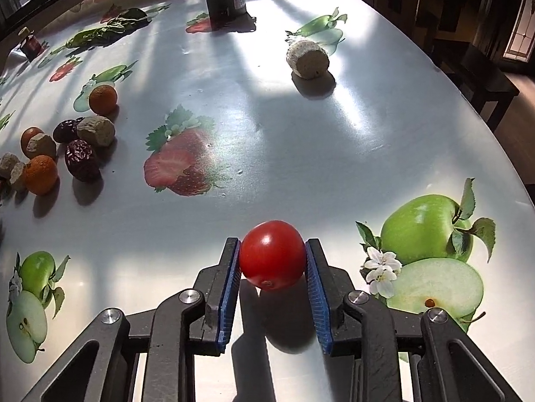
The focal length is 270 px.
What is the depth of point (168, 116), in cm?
21.2
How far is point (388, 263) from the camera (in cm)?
12.3
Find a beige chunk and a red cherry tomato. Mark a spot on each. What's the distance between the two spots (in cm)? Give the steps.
Beige chunk: at (307, 59), depth ≈ 20.6 cm
Red cherry tomato: at (273, 249), depth ≈ 10.1 cm
Gap in the image plane ≈ 12.9 cm
Depth gap = 20.6 - 10.1 = 10.5 cm
Total distance = √(gap in the image plane² + depth gap²) = √(12.9² + 10.5²) = 16.6 cm
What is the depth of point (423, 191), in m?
0.137
